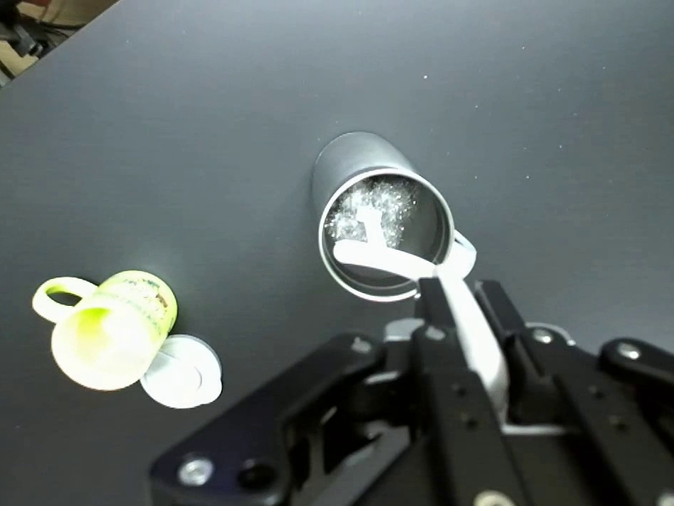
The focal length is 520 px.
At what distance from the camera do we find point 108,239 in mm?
552

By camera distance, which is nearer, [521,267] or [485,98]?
[485,98]

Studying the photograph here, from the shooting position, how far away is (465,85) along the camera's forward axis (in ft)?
1.69

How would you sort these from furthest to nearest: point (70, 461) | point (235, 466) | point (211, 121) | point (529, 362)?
point (70, 461)
point (211, 121)
point (529, 362)
point (235, 466)

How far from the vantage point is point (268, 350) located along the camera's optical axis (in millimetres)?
595

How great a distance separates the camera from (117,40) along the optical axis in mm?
496

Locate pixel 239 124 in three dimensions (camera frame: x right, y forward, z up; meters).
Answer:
(-0.095, 0.520, 0.127)

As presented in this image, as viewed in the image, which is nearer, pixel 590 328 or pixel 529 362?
pixel 529 362

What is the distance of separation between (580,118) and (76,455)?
68.2 cm

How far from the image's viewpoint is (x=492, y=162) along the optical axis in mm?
539

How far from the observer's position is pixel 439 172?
1.771 feet

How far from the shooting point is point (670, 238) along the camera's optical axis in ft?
1.87

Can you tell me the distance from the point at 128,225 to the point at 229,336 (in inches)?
6.25

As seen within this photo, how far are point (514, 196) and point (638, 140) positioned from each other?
143 millimetres

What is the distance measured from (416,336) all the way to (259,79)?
0.44 metres

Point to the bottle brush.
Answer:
[399,262]

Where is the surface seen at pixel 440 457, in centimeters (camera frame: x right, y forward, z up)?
(1.6, 7.9, -3.1)

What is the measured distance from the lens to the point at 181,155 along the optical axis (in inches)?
20.78
